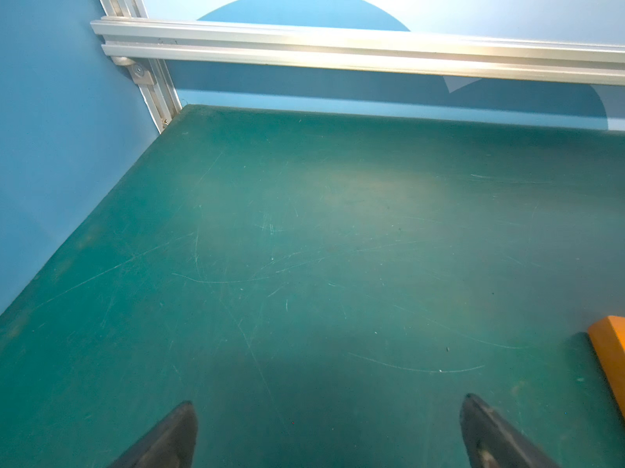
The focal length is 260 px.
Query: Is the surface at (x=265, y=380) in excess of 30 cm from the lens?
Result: No.
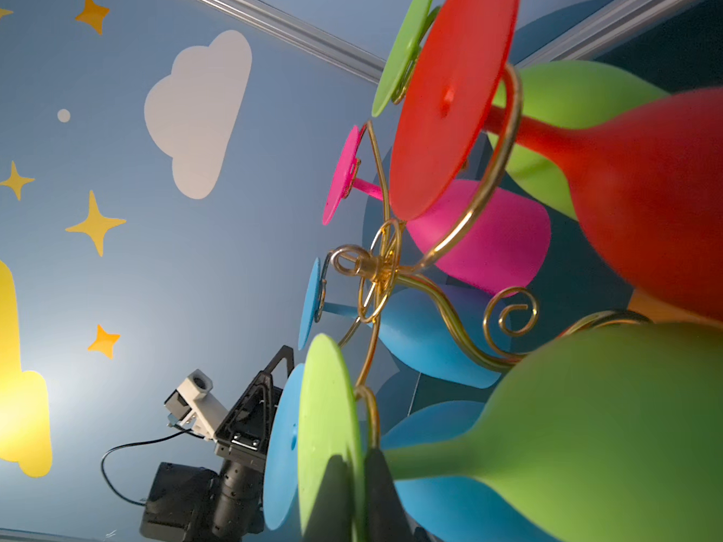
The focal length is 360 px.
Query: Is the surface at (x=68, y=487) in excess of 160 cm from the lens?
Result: No.
